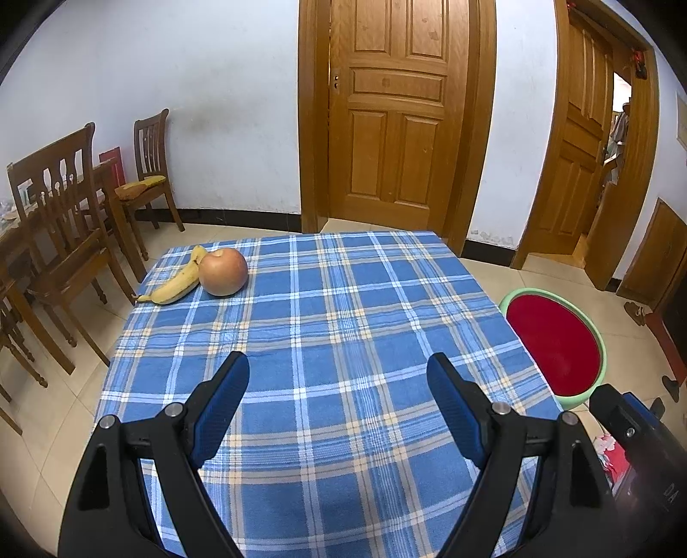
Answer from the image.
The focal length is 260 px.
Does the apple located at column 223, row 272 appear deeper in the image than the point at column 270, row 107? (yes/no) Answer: No.
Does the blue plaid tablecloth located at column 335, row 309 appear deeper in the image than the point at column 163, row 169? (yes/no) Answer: No.
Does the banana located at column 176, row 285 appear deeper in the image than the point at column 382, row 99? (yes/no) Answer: No.
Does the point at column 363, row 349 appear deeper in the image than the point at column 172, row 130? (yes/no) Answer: No.
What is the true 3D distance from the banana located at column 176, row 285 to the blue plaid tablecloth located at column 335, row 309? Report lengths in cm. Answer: Roughly 23.4 centimetres.
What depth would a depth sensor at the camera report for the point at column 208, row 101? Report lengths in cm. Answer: Roughly 115.9 centimetres.
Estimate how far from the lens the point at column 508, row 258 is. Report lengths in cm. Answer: Roughly 137.6 centimetres.
